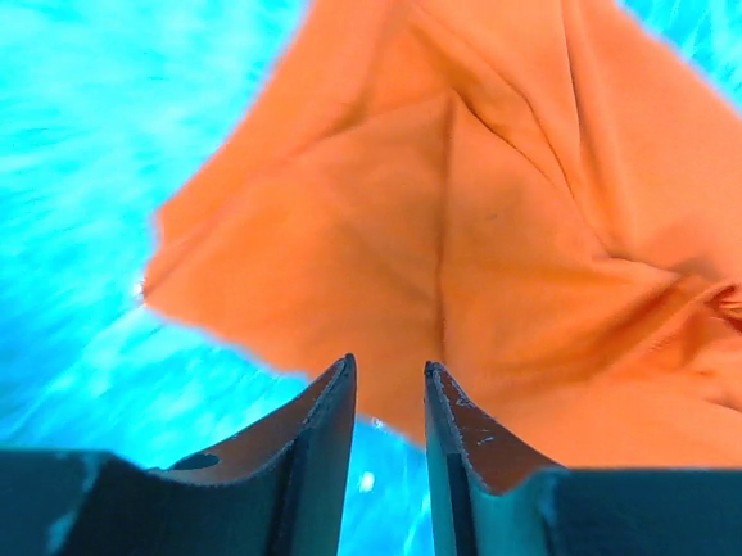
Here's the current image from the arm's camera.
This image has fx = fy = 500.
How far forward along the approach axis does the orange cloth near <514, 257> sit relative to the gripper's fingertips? 6.9 cm
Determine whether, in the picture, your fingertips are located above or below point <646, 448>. above
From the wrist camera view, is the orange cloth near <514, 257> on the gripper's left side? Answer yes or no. no
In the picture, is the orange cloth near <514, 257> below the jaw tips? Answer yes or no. no
